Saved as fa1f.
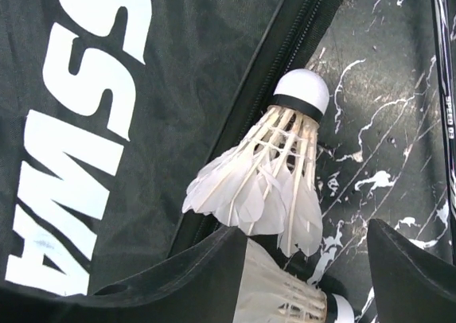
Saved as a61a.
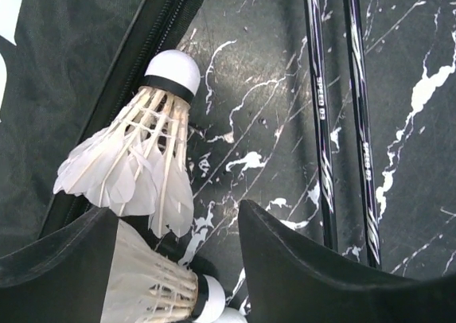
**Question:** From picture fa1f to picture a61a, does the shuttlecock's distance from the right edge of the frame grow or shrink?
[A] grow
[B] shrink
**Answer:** [A] grow

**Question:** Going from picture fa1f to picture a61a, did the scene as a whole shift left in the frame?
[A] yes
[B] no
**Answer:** [A] yes

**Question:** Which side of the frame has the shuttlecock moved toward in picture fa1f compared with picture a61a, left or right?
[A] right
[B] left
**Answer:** [A] right

